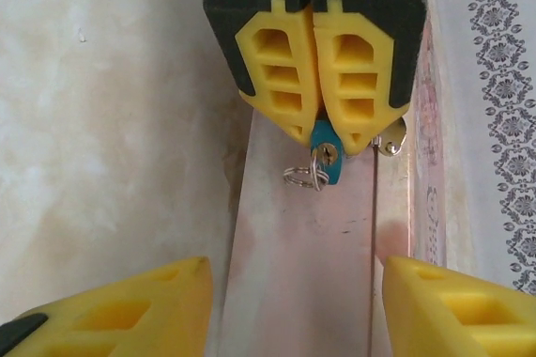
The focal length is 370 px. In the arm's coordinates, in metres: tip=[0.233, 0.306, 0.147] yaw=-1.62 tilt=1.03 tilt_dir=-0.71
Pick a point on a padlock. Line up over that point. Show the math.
Padlock: at (325, 162)
Where the gripper would land: (99, 260)
Gap right in the picture ≈ 0.027 m
Gap up in the picture ≈ 0.036 m
Picture right, in the arm's axes = (cos(yaw), sin(yaw)) = (cos(-1.62), sin(-1.62)) = (-0.049, -0.999)
Picture up, in the arm's axes = (-sin(yaw), cos(yaw)) = (0.999, -0.049)
Move = gap right × picture right + gap up × picture up = 0.027 × (-0.049, -0.999) + 0.036 × (0.999, -0.049) = (0.035, -0.029) m
New position = tip + move = (0.233, 0.306) + (0.035, -0.029) = (0.268, 0.277) m
Distance to move = √(0.035² + (-0.029)²) = 0.045 m
Lined up already (within 0.02 m)? 0.045 ≥ 0.02, so no
